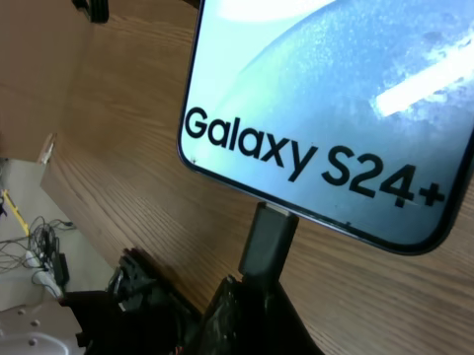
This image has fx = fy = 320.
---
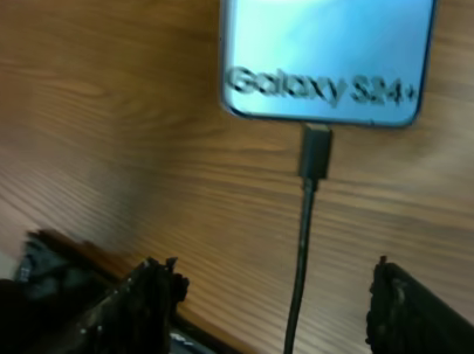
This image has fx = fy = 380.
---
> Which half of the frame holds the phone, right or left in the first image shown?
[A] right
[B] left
[A]
